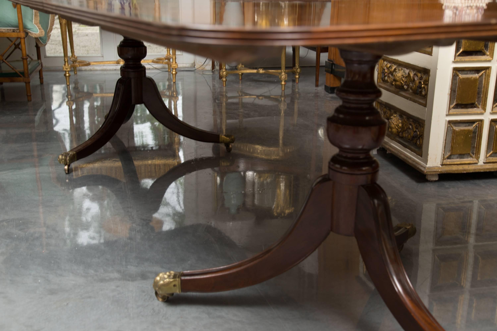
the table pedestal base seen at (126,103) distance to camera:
10.0 ft.
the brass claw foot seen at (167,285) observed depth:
7.3 ft.
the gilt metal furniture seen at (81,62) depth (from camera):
15.0 ft.
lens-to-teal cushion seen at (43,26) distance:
14.1 ft.
